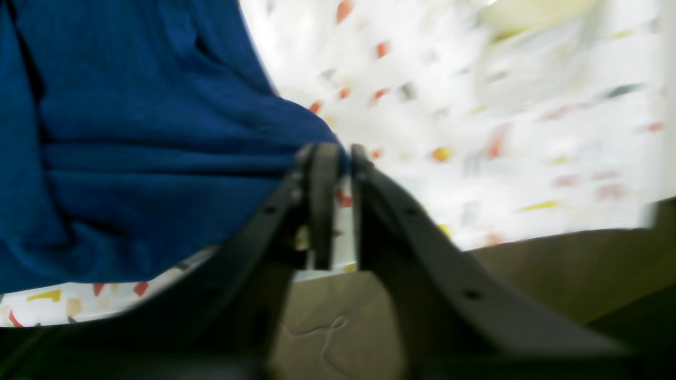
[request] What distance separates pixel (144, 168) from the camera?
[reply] Roughly 14.5 centimeters.
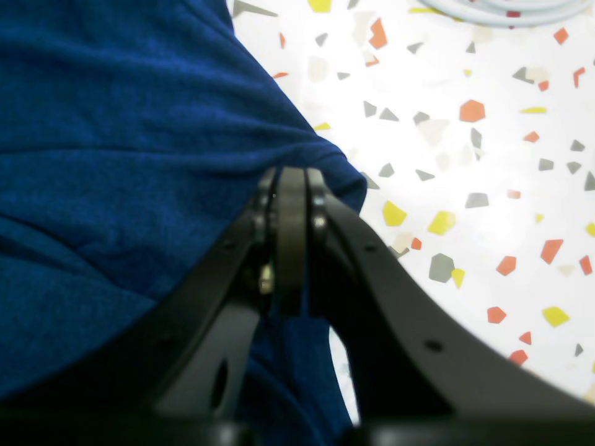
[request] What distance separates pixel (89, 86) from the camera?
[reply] Roughly 15.0 centimeters.
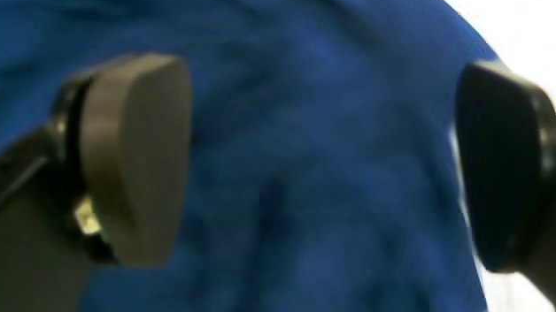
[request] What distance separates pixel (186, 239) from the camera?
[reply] Roughly 23.8 centimeters.
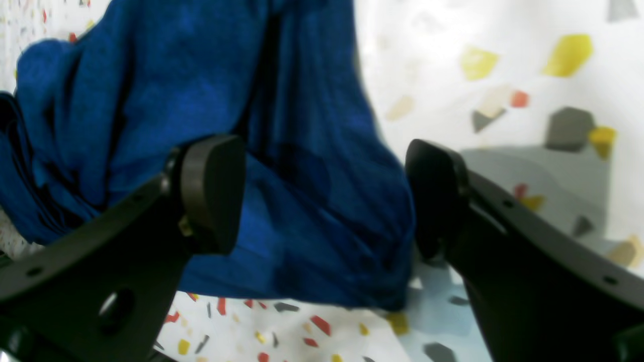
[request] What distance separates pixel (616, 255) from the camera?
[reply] Roughly 8.6 centimeters.
